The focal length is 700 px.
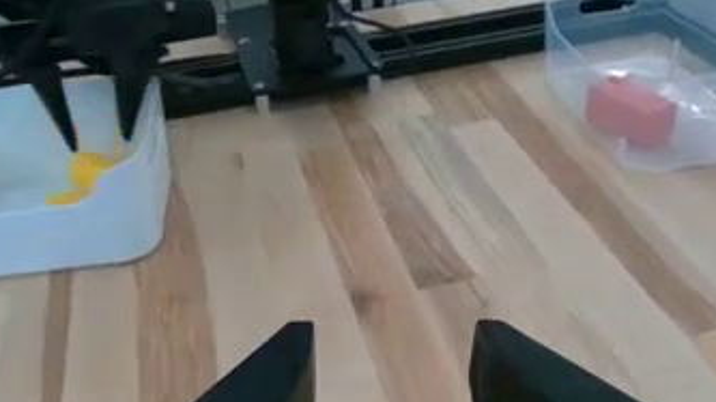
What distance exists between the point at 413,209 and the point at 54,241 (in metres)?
0.25

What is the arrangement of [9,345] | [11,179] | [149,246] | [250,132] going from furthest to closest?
1. [250,132]
2. [11,179]
3. [149,246]
4. [9,345]

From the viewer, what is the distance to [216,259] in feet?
1.57

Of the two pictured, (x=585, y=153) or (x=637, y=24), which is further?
(x=637, y=24)

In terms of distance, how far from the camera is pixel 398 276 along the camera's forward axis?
0.45 meters

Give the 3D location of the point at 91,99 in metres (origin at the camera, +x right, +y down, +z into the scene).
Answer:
(-0.208, -0.078, 0.535)

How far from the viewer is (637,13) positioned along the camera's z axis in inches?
27.21

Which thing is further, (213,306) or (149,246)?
(149,246)

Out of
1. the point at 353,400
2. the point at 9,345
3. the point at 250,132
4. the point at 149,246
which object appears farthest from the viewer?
the point at 250,132

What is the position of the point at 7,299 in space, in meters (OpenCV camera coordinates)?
(-0.238, 0.067, 0.456)

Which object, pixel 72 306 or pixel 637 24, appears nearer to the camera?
pixel 72 306

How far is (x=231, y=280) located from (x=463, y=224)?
0.17m

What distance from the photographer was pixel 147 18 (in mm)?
442

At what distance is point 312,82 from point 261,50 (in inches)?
3.42

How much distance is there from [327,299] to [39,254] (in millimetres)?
200

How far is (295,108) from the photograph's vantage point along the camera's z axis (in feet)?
2.13

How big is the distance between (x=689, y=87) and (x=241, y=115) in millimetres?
372

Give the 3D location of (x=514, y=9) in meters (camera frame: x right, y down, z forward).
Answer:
(0.166, -0.203, 0.757)

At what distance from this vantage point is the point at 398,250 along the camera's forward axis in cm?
47.6

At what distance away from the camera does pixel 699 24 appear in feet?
2.13

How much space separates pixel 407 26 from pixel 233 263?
37.5 cm

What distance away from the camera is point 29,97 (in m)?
0.53

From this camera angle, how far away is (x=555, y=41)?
61.4cm
